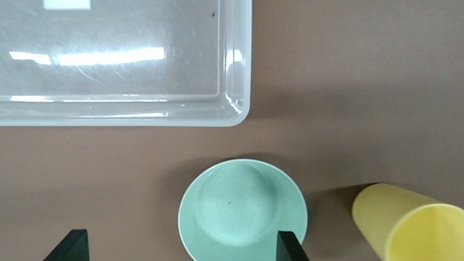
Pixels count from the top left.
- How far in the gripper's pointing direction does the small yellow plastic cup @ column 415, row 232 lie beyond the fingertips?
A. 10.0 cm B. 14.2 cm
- B.
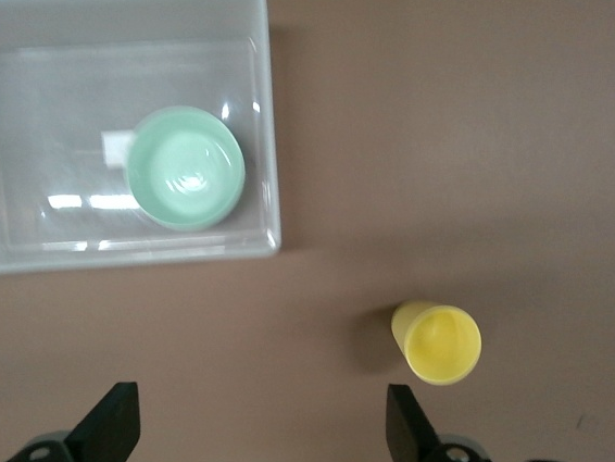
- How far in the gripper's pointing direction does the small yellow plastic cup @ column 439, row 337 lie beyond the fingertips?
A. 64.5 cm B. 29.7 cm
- B.
